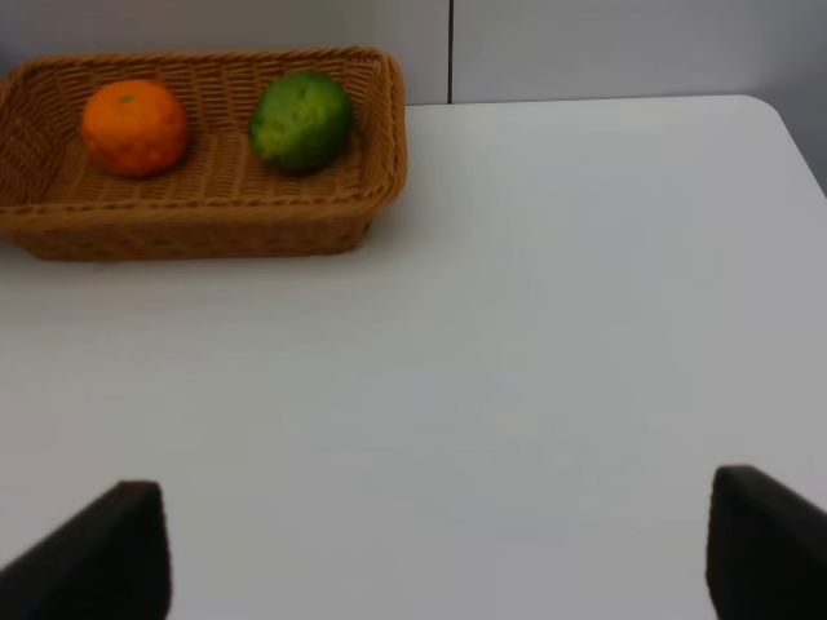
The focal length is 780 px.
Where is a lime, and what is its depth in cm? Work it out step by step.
Position in the image: (303, 116)
Endpoints: (280, 168), (327, 75)
Span in pixels = √((327 - 280)² + (168 - 75)²) = 104 px
True span ≈ 7.9 cm
Distance from the camera = focal length × true span / span in pixels = 780 × 7.9 / 104 = 59.2 cm
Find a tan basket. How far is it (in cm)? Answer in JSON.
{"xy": [222, 206], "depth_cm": 49.1}
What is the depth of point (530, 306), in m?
0.517
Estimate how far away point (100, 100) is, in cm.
57.1
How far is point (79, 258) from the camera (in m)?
0.543
